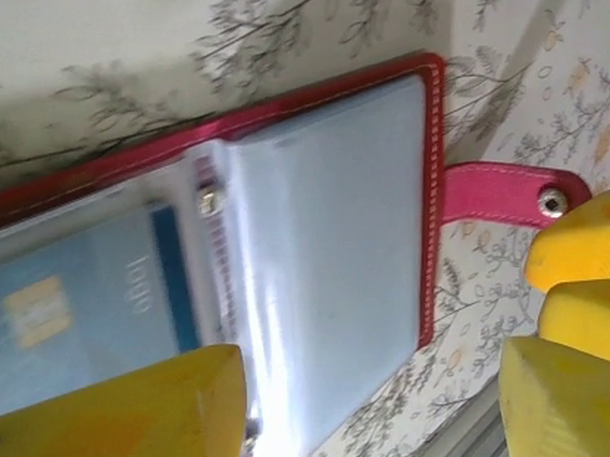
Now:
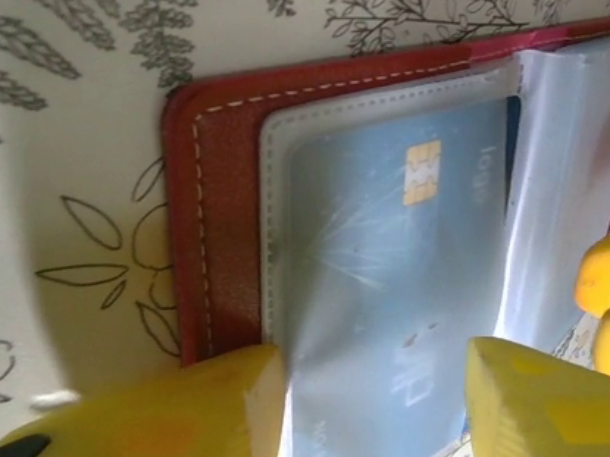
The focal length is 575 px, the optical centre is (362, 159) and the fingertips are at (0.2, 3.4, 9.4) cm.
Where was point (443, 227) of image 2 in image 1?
[95, 349]
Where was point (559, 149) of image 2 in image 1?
[271, 233]
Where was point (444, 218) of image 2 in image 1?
[94, 340]
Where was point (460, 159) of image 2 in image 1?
[97, 282]
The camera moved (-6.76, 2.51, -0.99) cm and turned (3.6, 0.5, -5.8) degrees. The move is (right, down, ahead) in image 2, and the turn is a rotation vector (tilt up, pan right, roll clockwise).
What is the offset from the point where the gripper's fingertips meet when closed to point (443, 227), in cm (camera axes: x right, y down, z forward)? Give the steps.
Same point in image 1: (95, 349)
Lens distortion: small
Corrected for the turn = (95, 349) rotated by (-3.6, -0.5, 5.8) degrees = (63, 362)
Disparity in x = 63 - 443 = -380 px
Pixels from centre = 63 - 362 = -299 px
Depth = (focal length * move right - pixels from centre * move ahead) / disparity = (575 * (-6.76) - (-299) * (-0.99)) / (-380) = (-3887 - 296.01) / (-380) = -4183.01 / (-380) = 11.0 cm
Right of the camera = (x - centre x) * depth / focal length = (443 - 362) * 11.0 / 575 = 1.5 cm
Down from the camera = (y - centre y) * depth / focal length = (227 - 159) * 11.0 / 575 = 1.3 cm
Offset = (right, down, depth) - fingertips = (1.5, 1.3, 11.0) - (0.2, 3.4, 9.4) = (1.3, -2.1, 1.6) cm
Between the fingers? no
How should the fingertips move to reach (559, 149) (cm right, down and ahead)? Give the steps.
Same point in image 1: (271, 233)
Lens distortion: small
Corrected for the turn = (271, 233) rotated by (-3.6, -0.5, 5.8) degrees = (256, 260)
Disparity in x = 256 - 559 = -303 px
Pixels from centre = 256 - 362 = -106 px
Depth = (focal length * move right - pixels from centre * move ahead) / disparity = (575 * (-6.76) - (-106) * (-0.99)) / (-303) = (-3887 - 104.94) / (-303) = -3991.94 / (-303) = 13.2 cm
Right of the camera = (x - centre x) * depth / focal length = (559 - 362) * 13.2 / 575 = 4.5 cm
Down from the camera = (y - centre y) * depth / focal length = (149 - 159) * 13.2 / 575 = -0.2 cm
Offset = (right, down, depth) - fingertips = (4.5, -0.2, 13.2) - (0.2, 3.4, 9.4) = (4.3, -3.6, 3.8) cm
Between the fingers? no
